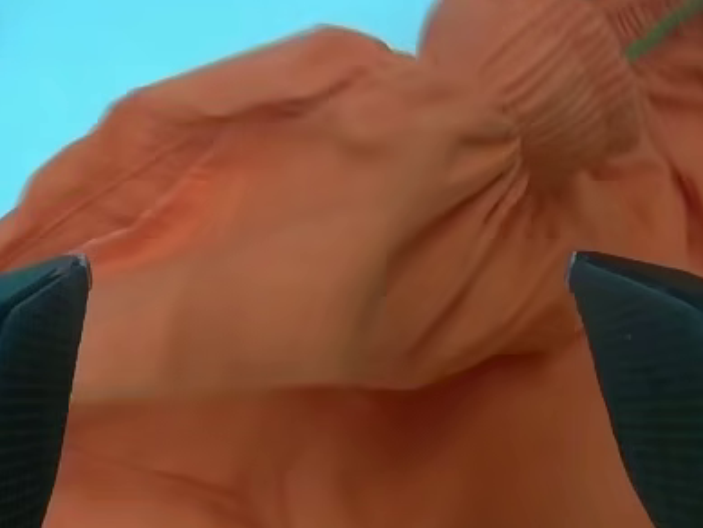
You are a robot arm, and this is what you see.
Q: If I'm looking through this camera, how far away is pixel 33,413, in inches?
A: 3.1 in
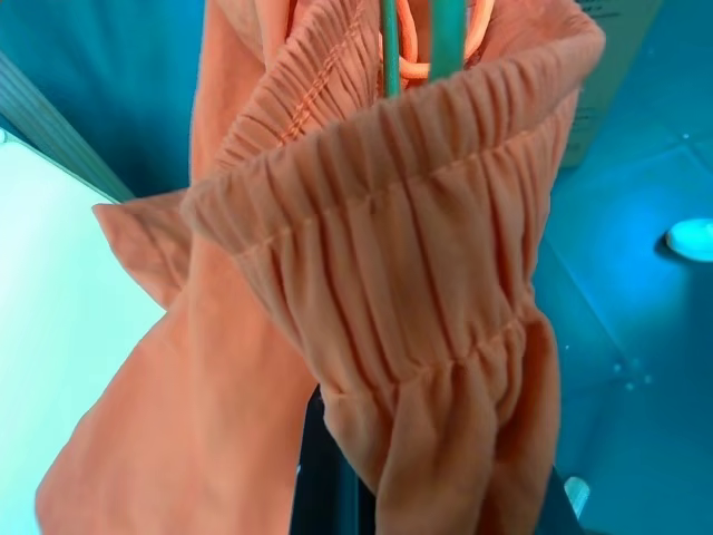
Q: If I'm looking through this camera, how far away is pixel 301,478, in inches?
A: 2.3 in
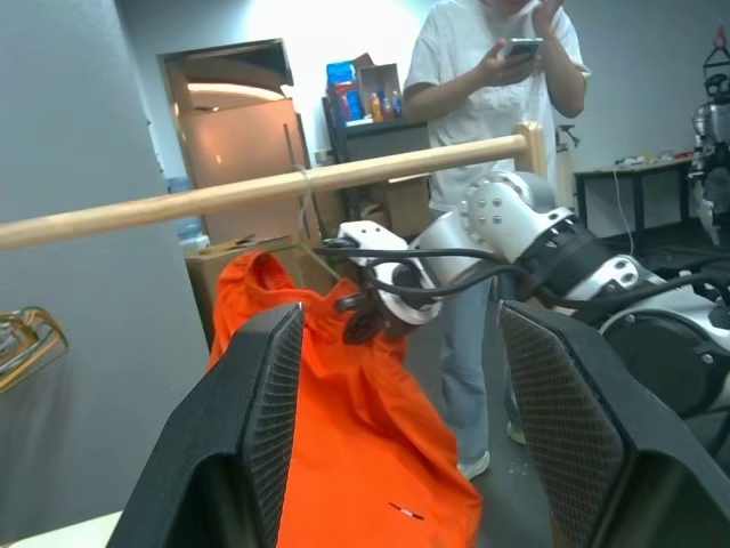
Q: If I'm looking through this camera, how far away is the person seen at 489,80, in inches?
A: 38.6 in
